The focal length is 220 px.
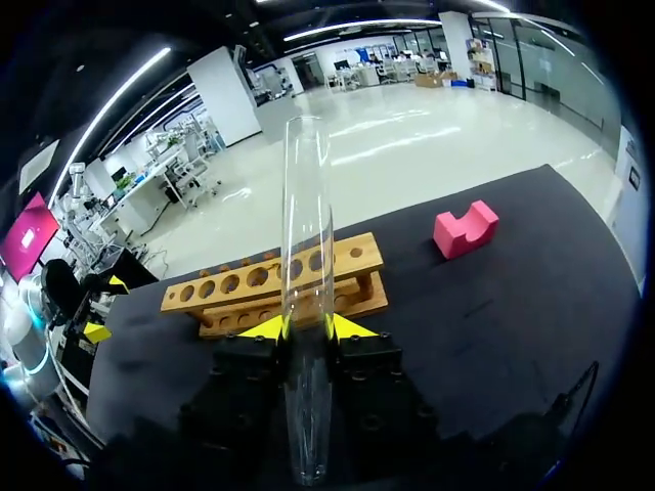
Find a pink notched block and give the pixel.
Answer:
(467, 230)

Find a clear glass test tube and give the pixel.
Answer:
(307, 256)

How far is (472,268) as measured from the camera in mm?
202

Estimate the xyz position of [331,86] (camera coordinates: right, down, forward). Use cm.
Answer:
(48.2, -429.9, 501.9)

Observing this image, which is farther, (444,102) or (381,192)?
(444,102)

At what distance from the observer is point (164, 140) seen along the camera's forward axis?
3243 mm

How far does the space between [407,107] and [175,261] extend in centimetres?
421.7

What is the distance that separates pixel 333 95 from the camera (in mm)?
4817

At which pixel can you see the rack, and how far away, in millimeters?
(247, 297), 173 millimeters

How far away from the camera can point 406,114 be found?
2.899 meters

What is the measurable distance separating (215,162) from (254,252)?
11.151 feet

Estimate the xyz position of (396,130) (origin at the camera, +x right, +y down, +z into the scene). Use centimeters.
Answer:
(113.0, -147.8, 255.0)

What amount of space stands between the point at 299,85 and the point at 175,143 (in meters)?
3.906

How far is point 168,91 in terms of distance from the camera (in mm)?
3589

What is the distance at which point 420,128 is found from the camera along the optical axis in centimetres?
243.5

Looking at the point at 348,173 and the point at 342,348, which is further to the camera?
the point at 348,173

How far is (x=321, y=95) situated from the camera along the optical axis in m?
4.919

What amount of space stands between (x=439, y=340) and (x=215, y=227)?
7.431ft

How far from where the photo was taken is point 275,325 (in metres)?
0.096

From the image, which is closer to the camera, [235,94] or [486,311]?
[486,311]
